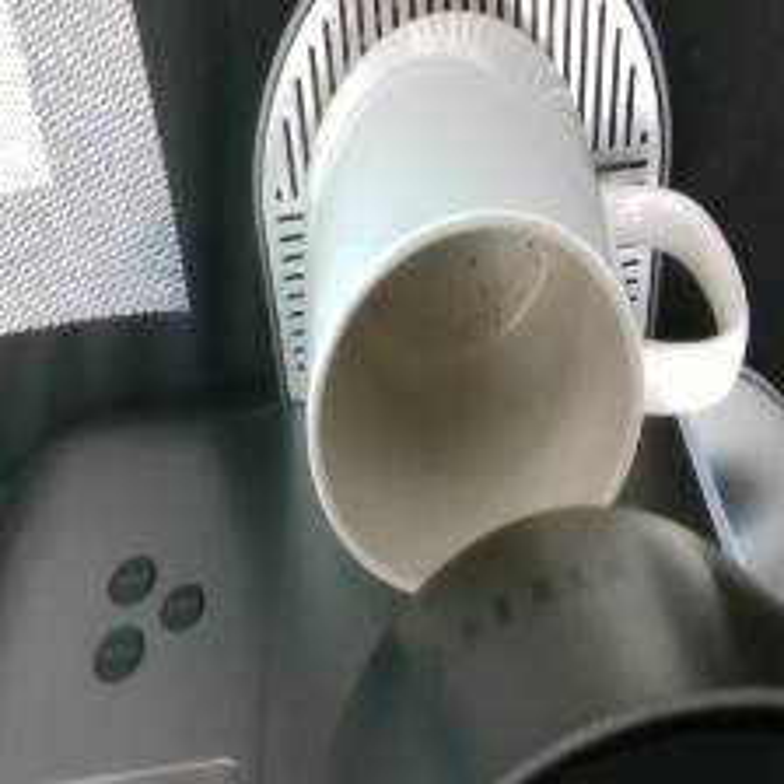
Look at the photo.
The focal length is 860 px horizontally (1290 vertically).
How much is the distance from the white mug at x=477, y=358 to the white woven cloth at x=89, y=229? About 15 centimetres
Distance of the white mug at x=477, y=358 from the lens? About 32 centimetres
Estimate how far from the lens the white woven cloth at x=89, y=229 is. About 34 centimetres
